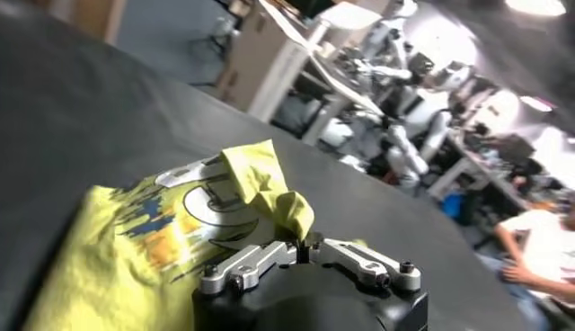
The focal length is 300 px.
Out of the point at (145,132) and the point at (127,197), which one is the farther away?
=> point at (145,132)
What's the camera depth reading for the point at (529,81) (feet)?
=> 17
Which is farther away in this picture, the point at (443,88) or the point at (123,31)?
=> point at (123,31)
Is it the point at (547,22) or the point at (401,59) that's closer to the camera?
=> point at (401,59)
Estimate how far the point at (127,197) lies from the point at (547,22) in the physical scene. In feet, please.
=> 23
